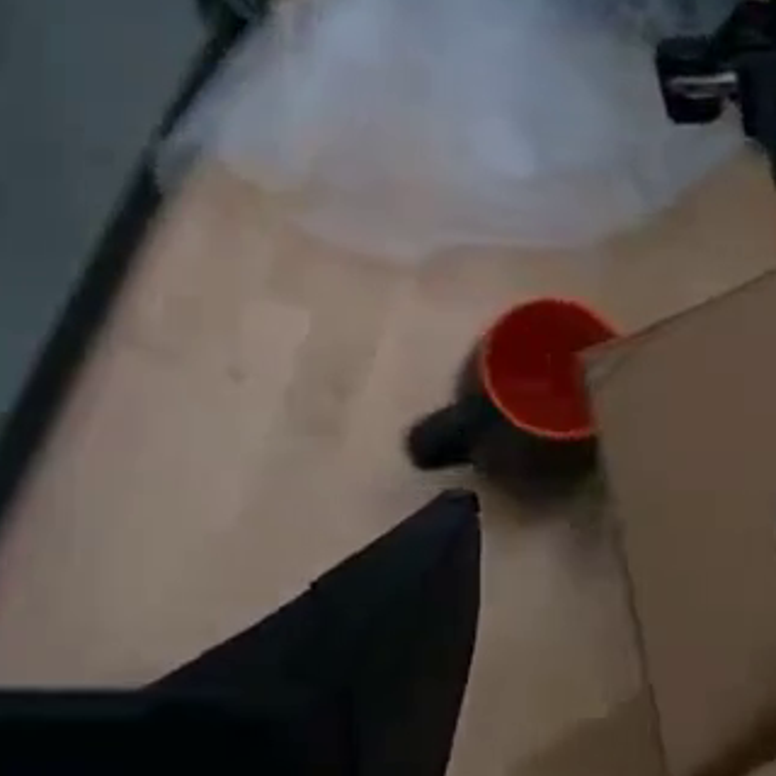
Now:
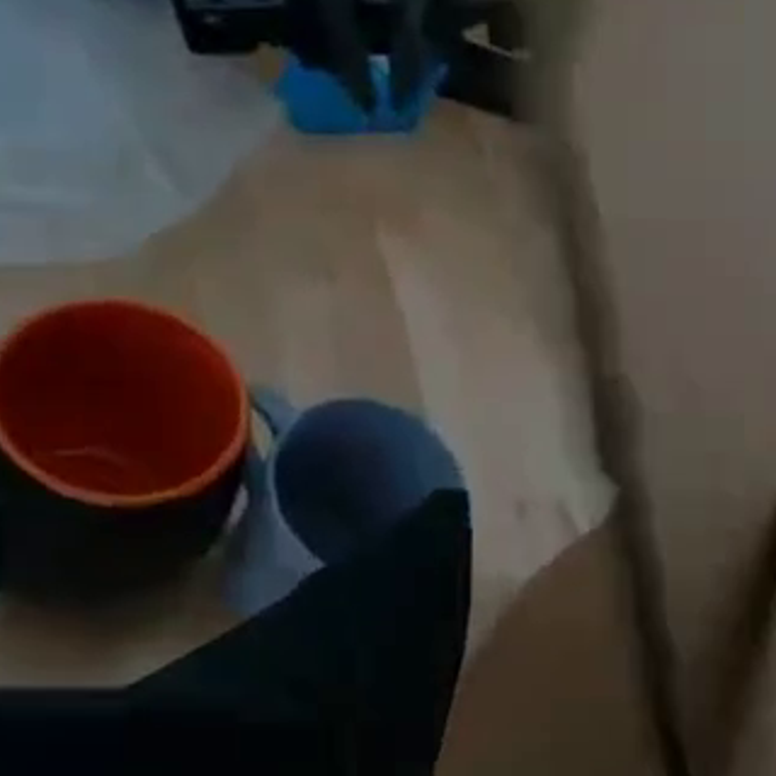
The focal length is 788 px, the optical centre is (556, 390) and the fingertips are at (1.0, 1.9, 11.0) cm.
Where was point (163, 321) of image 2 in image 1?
[586, 315]
